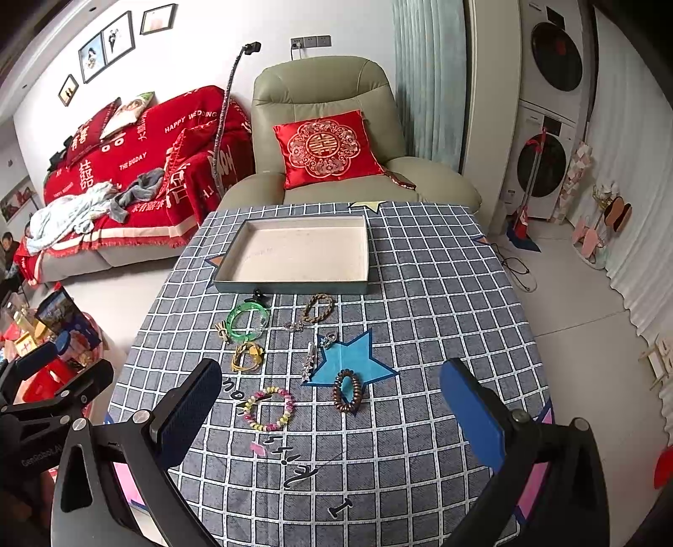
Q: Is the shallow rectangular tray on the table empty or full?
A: It is empty.
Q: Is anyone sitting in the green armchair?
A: No, there is only a red cushion on the armchair.
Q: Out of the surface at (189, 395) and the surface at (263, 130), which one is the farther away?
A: the surface at (263, 130)
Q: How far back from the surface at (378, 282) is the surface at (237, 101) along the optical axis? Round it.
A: 35 in
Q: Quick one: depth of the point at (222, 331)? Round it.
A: 17 in
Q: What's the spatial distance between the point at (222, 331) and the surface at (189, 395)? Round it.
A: 14 in
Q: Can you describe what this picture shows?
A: Two dark robot grippers reach over a table with a checked cloth holding several bracelets and a shallow tray, in a living room with a green armchair and a sofa draped in red.
